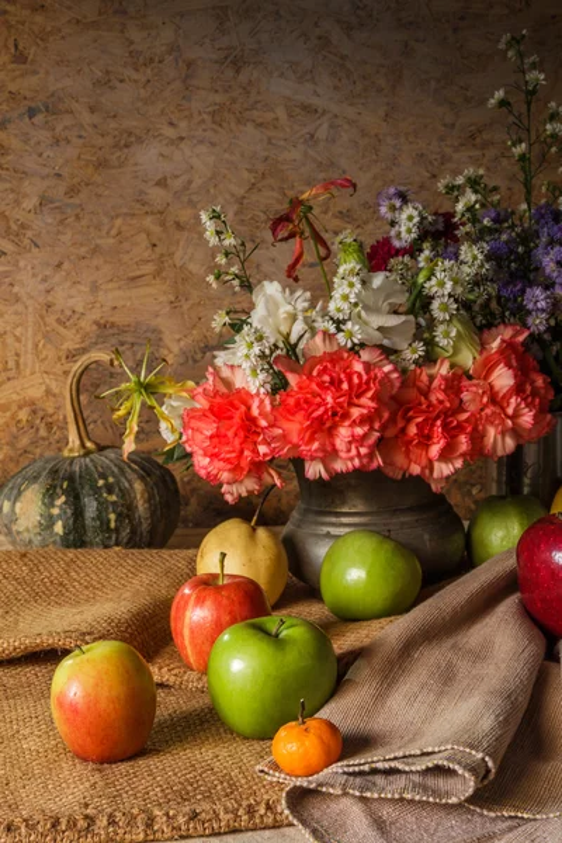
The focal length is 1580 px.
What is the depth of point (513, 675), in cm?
100.2
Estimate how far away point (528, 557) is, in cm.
108.6
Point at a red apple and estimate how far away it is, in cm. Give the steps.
Position in the image: (103, 701)
Opposite edges: (101, 641), (106, 762)
Apparent size = √((106 - 101)² + (762 - 641)²) = 121 px
Real size ≈ 7.4 cm
Depth = focal length · real size / apparent size = 1580 · 7.4 / 121 = 96.6 cm
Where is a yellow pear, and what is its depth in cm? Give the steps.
Position in the image: (246, 554)
Opposite edges: (207, 534), (287, 573)
Apparent size = √((287 - 207)² + (573 - 534)²) = 89 px
Real size ≈ 6.8 cm
Depth = focal length · real size / apparent size = 1580 · 6.8 / 89 = 120.7 cm
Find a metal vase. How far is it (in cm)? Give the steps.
Position in the image: (375, 514)
Opposite edges: (291, 514), (464, 528)
Apparent size = √((464 - 291)² + (528 - 514)²) = 174 px
Real size ≈ 13.3 cm
Depth = focal length · real size / apparent size = 1580 · 13.3 / 174 = 120.8 cm
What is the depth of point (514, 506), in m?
1.249
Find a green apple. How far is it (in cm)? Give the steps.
Position in the image: (270, 673)
Opposite edges: (212, 703), (330, 642)
Apparent size = √((330 - 212)² + (703 - 642)²) = 133 px
Real size ≈ 8.2 cm
Depth = focal length · real size / apparent size = 1580 · 8.2 / 133 = 97.4 cm
